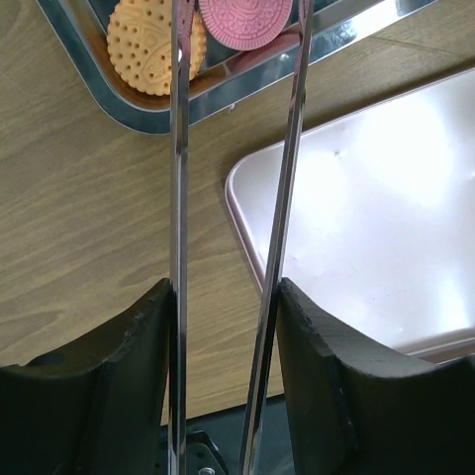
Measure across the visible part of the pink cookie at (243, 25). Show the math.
Real size ~ 4.0 cm
Endpoints: (204, 25), (285, 25)
Apparent size = 285 - 204 = 81 px
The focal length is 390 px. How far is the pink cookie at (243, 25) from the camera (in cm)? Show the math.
Distance from the camera = focal length * real size / apparent size = 390 * 4.0 / 81 = 19.3 cm
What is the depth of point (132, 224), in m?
0.24
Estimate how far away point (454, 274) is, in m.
0.25
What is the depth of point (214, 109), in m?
0.20
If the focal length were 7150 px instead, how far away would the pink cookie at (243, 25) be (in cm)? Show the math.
Distance from the camera = focal length * real size / apparent size = 7150 * 4.0 / 81 = 353.1 cm
